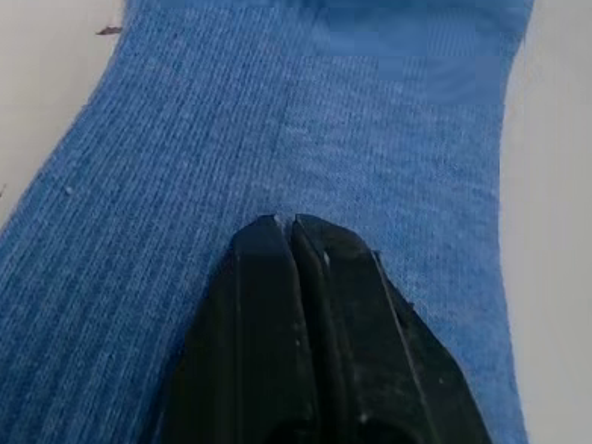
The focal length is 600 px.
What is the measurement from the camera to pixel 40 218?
86mm

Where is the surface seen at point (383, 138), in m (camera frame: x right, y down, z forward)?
(0.016, -0.016, 0.115)

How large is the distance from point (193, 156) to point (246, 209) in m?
0.013

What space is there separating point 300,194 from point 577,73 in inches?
2.86

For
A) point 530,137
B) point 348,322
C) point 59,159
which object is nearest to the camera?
point 348,322

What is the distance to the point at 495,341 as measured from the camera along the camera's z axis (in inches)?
3.97

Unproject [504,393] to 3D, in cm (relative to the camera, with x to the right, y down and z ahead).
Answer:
(3.2, 2.6, 9.9)

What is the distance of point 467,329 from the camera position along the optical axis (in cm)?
10.0

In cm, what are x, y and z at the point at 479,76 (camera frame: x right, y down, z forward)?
(3.7, -3.0, 12.7)

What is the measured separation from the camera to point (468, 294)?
0.340 feet

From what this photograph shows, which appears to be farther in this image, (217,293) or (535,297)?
(535,297)

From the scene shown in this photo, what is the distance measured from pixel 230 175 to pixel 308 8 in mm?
44

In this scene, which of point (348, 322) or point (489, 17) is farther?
point (489, 17)

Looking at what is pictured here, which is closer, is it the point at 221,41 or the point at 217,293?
the point at 217,293

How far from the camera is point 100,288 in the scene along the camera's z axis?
84 millimetres

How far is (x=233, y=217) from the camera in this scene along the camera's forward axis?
9.8 centimetres

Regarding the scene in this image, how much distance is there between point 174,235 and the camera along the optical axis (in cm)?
9.2

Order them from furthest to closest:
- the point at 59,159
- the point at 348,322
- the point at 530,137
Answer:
the point at 530,137 > the point at 59,159 > the point at 348,322

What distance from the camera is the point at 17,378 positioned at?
0.245 ft

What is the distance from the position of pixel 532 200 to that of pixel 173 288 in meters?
0.068

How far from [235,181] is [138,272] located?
24mm

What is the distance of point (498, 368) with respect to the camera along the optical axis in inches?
3.90

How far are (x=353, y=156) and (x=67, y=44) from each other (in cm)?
5.9
